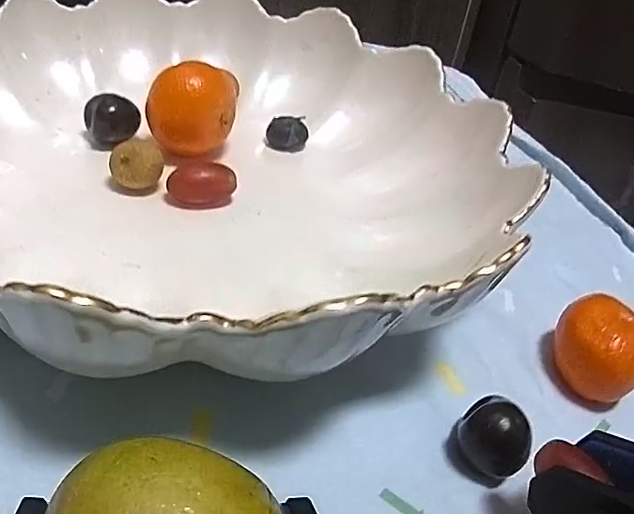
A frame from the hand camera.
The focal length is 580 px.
Depth of pixel <429, 197> minus depth of pixel <290, 415>? Answer in inches.
3.3
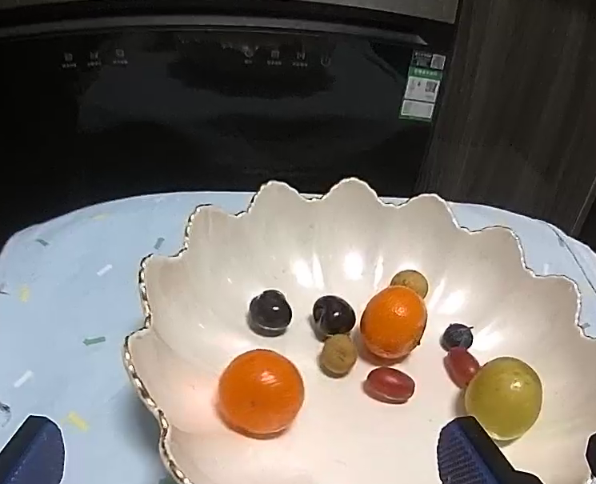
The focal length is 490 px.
Depth of pixel <3, 35> minus depth of pixel <276, 234>? Answer in inches.
2.6
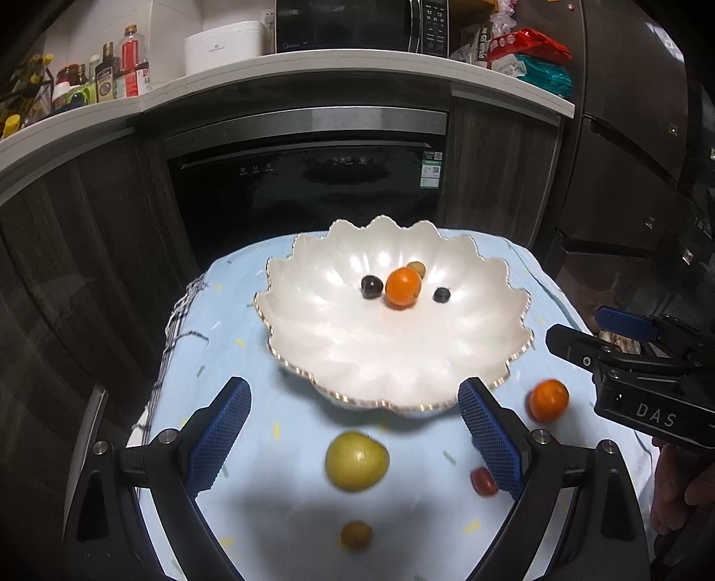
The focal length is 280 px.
Depth of pixel <275, 178> minus depth of pixel <501, 343>? Answer in inches.
9.9
